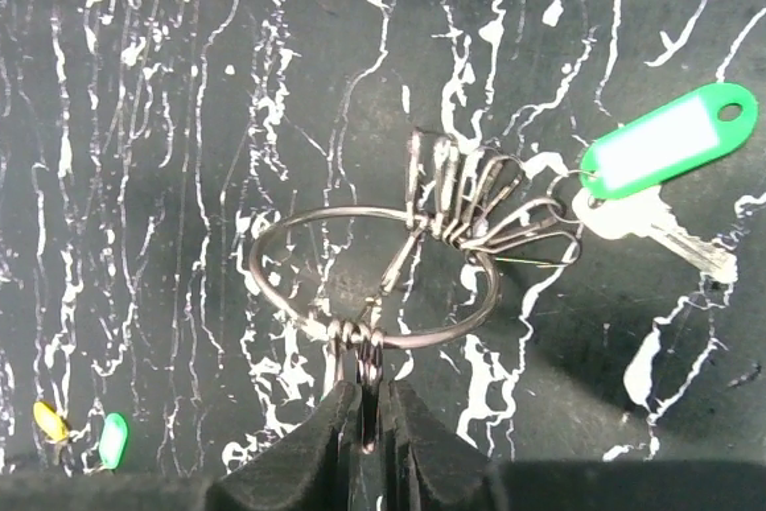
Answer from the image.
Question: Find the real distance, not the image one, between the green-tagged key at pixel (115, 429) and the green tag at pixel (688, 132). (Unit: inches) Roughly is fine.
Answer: 15 inches

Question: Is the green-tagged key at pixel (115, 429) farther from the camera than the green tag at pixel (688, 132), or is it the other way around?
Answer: The green-tagged key

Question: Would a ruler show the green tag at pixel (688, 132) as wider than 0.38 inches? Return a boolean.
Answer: True

